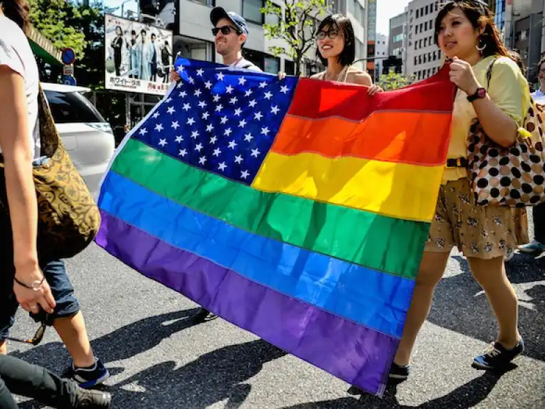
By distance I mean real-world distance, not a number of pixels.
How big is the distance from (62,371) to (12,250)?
53.9 inches

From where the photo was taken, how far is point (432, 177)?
259cm

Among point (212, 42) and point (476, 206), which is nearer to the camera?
point (476, 206)

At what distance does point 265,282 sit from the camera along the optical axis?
290 cm

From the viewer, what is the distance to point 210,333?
3.63 meters

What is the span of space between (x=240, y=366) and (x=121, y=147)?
5.45 feet

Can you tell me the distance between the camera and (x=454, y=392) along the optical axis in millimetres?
2822

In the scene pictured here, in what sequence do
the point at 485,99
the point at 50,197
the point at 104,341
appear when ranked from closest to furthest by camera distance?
1. the point at 50,197
2. the point at 485,99
3. the point at 104,341

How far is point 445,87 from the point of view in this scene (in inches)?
106

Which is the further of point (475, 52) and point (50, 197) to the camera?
point (475, 52)

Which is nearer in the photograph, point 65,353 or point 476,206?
point 476,206

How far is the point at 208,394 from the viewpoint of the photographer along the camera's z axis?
110 inches

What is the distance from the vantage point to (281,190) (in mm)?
3115

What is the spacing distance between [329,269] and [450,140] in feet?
2.99

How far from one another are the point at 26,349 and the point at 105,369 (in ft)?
2.69

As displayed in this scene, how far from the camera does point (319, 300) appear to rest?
2.70m

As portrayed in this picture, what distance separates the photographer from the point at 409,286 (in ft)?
8.18

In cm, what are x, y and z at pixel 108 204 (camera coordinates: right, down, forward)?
(-107, 0, 352)

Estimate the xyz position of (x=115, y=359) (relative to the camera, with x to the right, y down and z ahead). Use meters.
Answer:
(-0.93, 0.92, 3.19)

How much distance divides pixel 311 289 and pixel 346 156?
29.4 inches

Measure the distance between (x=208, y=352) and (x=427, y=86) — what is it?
6.60 ft

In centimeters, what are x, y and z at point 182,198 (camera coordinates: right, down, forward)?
(-57, -4, 338)

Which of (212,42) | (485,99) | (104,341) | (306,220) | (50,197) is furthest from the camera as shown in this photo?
(212,42)
